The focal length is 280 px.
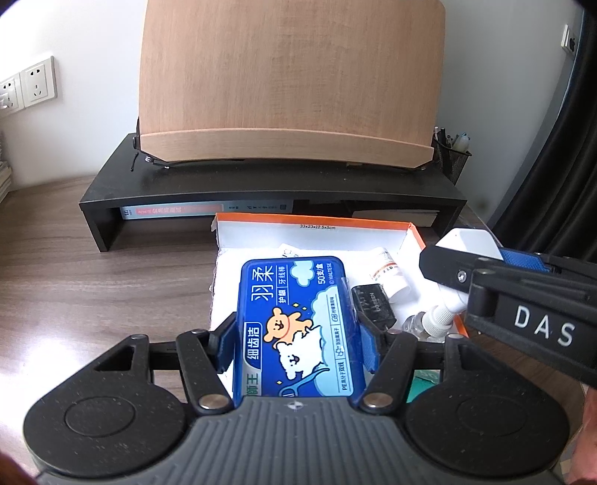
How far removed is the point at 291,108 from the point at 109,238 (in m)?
0.273

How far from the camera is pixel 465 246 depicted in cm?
12.1

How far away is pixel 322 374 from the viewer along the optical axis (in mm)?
107

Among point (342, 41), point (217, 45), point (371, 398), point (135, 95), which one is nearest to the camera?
point (371, 398)

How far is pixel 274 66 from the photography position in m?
0.261

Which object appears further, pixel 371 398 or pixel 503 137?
pixel 503 137

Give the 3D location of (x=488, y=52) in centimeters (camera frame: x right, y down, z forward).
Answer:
(39.5, -41.6, 35.0)

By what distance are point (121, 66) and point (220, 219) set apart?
0.323 metres

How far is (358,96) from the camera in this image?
297mm

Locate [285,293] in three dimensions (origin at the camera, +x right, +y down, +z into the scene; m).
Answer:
(-0.006, 0.019, 0.134)

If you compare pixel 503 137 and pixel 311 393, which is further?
pixel 503 137

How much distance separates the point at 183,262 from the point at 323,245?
0.528ft

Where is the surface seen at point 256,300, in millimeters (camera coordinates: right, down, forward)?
(-19, 22, 131)

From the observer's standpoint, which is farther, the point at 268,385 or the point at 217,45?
the point at 217,45

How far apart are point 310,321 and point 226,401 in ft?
0.222

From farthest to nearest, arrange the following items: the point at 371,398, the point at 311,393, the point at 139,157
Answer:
the point at 139,157 → the point at 311,393 → the point at 371,398

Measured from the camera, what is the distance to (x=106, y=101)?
326mm

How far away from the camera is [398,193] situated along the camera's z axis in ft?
1.023

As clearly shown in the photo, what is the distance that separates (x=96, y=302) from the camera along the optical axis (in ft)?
0.777

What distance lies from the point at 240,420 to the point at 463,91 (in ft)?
2.071

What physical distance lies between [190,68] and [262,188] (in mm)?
166

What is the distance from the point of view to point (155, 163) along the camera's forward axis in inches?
11.05

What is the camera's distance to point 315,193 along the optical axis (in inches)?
11.34
